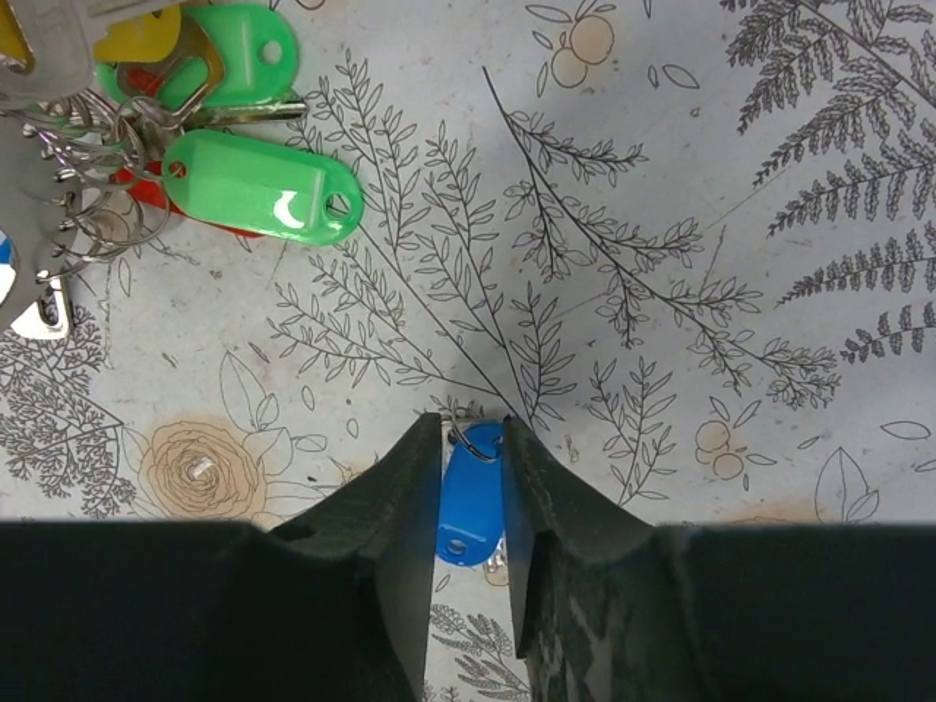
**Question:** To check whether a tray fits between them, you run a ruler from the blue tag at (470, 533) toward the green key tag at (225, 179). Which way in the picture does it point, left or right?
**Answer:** Left

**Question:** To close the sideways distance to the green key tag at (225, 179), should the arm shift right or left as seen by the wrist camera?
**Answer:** Left

